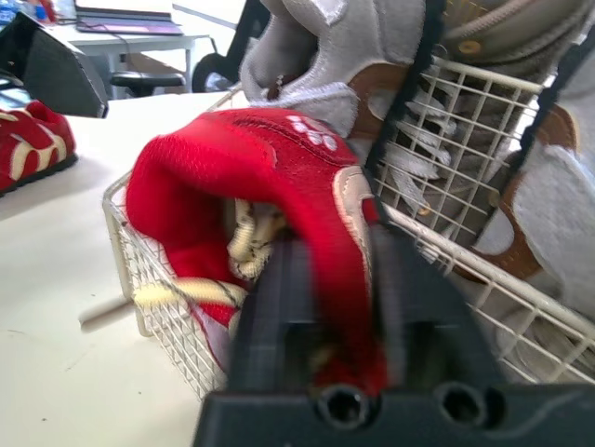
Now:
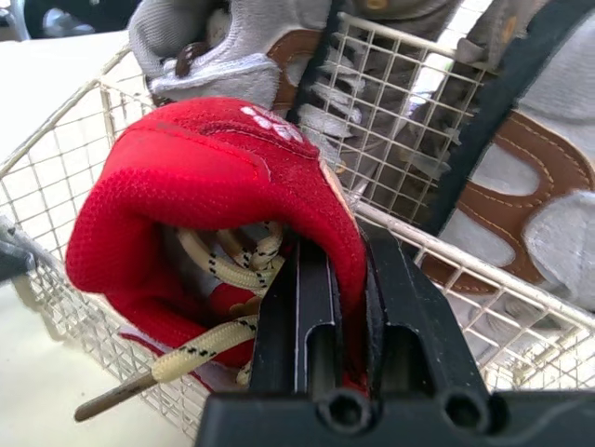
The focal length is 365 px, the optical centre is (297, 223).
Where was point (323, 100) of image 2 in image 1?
[409, 139]
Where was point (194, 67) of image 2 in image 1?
[282, 92]
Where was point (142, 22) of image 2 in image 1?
[253, 61]
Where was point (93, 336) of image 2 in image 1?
[169, 337]
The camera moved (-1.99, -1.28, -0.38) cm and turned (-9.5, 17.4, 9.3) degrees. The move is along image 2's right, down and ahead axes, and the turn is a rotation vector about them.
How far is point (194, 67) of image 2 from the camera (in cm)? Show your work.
In image 1: (282, 92)
Lens distortion: small
Corrected for the turn = (282, 92) rotated by (9.5, -17.4, -9.3) degrees = (129, 20)
Disparity in x = 129 − 194 = -65 px
Pixels from centre = 129 − 297 = -168 px
Depth = (focal length × move right − pixels from centre × move ahead) / disparity = (365 × (-1.99) − (-168) × (-0.38)) / (-65) = (-726.35 − 63.84) / (-65) = -790.19 / (-65) = 12.2 cm
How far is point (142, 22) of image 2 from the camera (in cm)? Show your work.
In image 1: (253, 61)
Lens distortion: small
Corrected for the turn = (253, 61) rotated by (9.5, -17.4, -9.3) degrees = (83, -19)
Disparity in x = 83 − 142 = -59 px
Pixels from centre = 83 − 297 = -214 px
Depth = (focal length × move right − pixels from centre × move ahead) / disparity = (365 × (-1.99) − (-214) × (-0.38)) / (-59) = (-726.35 − 81.32) / (-59) = -807.67 / (-59) = 13.7 cm
